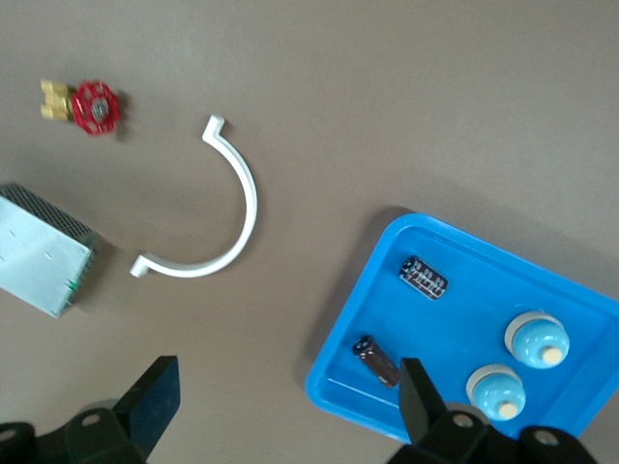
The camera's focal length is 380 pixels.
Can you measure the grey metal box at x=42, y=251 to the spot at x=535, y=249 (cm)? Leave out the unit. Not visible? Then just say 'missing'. 53.8
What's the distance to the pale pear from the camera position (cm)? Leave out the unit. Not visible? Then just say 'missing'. missing
